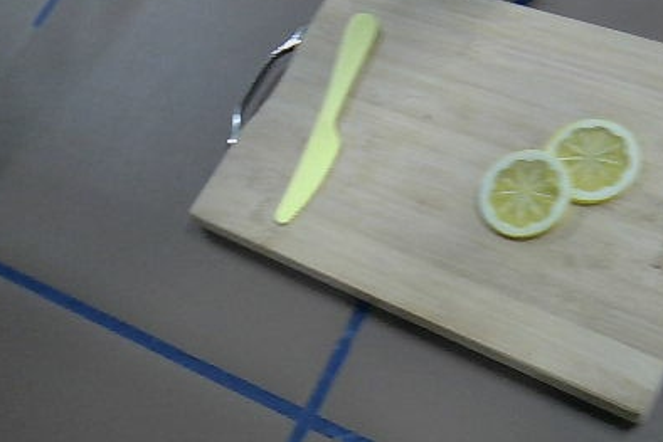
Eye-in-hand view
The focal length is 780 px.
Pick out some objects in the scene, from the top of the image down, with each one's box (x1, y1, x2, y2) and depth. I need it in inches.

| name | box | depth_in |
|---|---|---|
| yellow plastic knife | [274, 13, 380, 224] | 22.1 |
| lemon slice | [545, 119, 641, 203] | 19.0 |
| lemon slice | [478, 150, 570, 239] | 19.2 |

